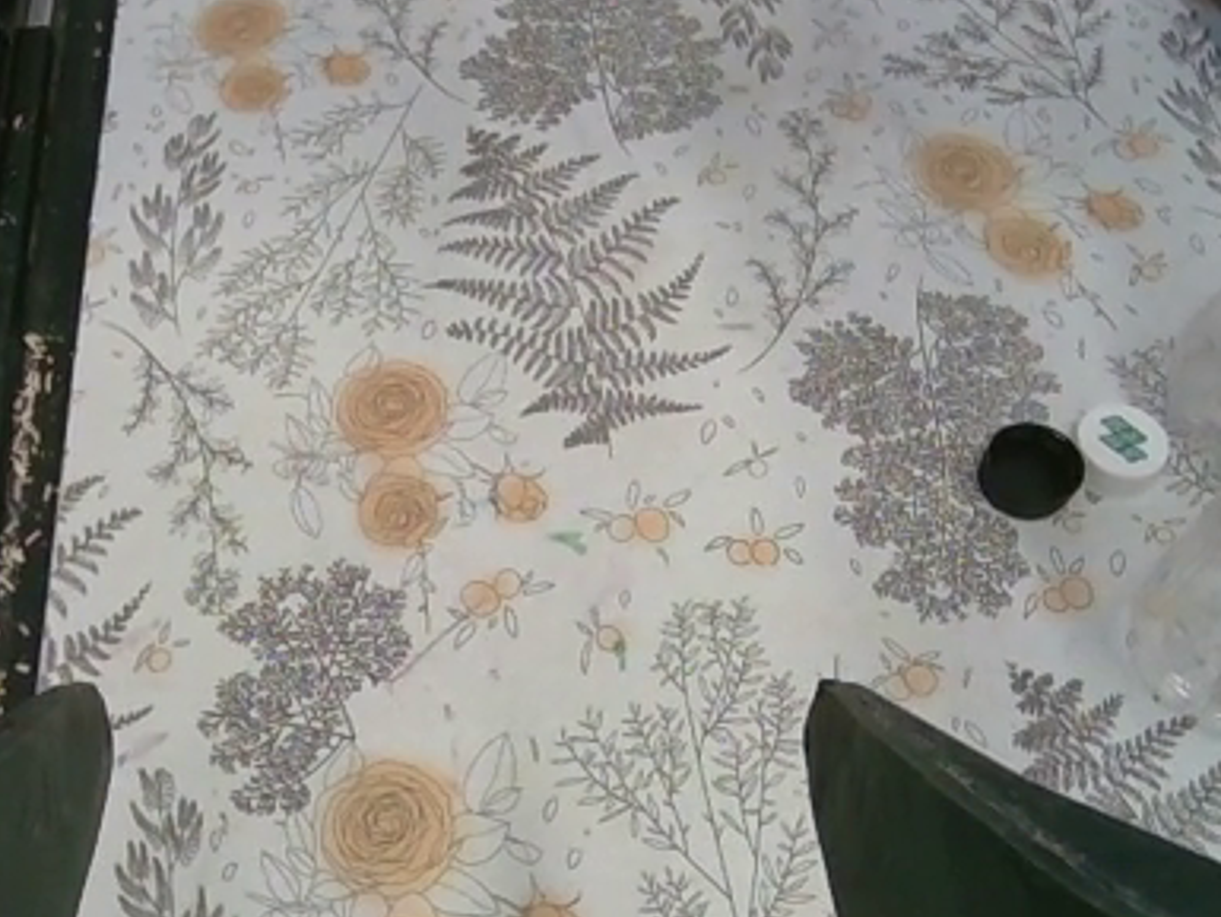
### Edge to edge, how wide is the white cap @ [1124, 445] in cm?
2.8

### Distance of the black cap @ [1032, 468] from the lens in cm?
39.7

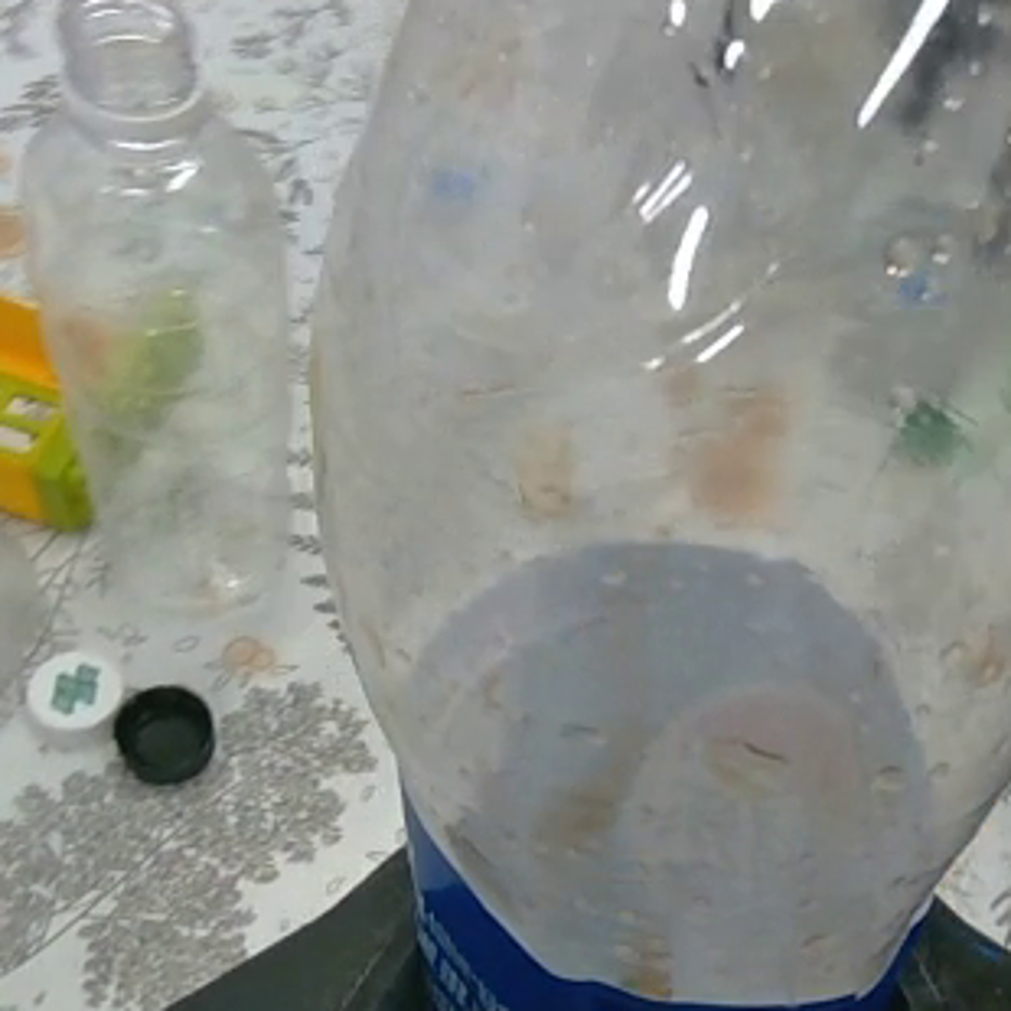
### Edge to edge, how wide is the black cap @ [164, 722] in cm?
2.9

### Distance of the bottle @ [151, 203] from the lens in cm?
29.2

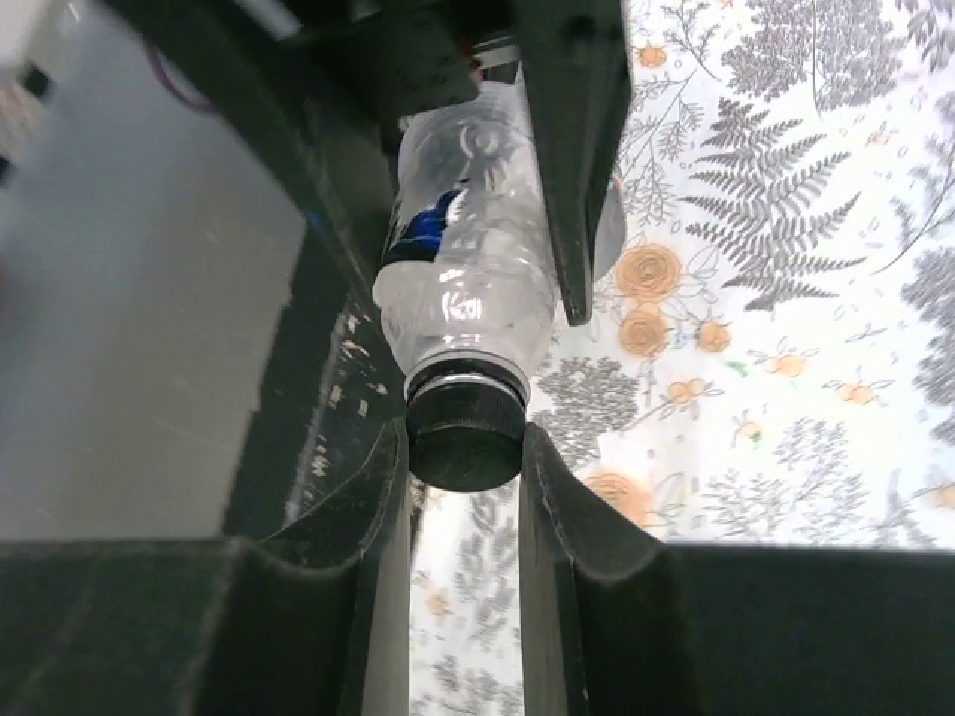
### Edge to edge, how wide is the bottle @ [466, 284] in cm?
5.0

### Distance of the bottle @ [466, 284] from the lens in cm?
15.1

